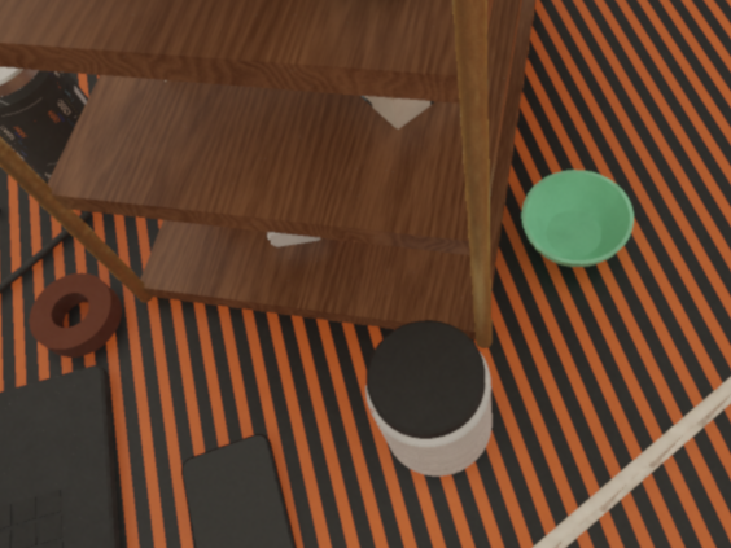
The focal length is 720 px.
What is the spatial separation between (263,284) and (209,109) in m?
0.15

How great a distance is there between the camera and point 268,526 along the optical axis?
1.693 ft

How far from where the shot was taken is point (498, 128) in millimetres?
458

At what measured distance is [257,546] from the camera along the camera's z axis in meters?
0.51

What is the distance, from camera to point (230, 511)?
20.69 inches

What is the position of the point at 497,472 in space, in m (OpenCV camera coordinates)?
(0.095, 0.143, 0.514)

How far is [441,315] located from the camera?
1.830 feet

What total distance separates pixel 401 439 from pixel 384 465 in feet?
0.32

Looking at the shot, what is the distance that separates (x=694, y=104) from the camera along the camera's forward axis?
0.63 meters

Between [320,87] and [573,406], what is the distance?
321 mm

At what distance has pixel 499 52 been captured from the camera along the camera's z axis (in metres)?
0.49

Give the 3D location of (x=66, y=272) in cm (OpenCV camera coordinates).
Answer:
(-26.2, -0.1, 65.5)

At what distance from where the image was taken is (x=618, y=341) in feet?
1.78

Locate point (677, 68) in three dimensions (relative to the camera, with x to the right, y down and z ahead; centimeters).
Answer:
(28.9, -19.2, 65.1)

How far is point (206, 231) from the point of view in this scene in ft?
2.07
